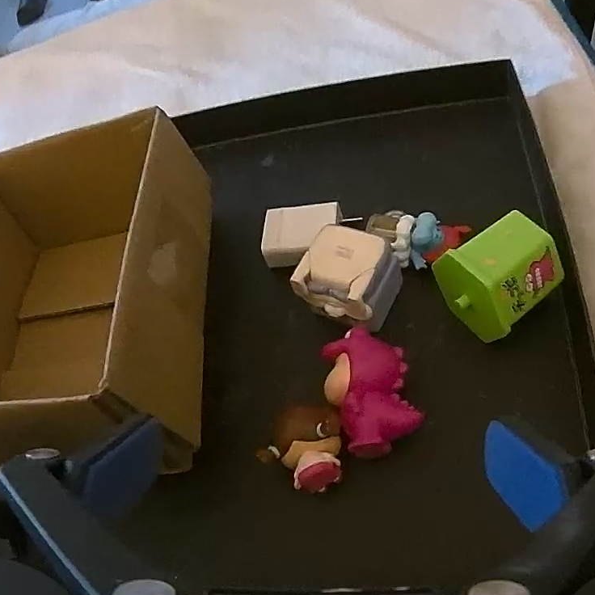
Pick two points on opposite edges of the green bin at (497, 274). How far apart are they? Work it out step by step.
Physical size: about 4.7 cm
Opposite edges: (469, 240), (534, 307)
Size in pixels = sqrt((534 - 469)^2 + (307 - 240)^2) = 93 px
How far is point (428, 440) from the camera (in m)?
0.285
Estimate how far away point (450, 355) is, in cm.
31.0
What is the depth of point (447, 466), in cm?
27.4
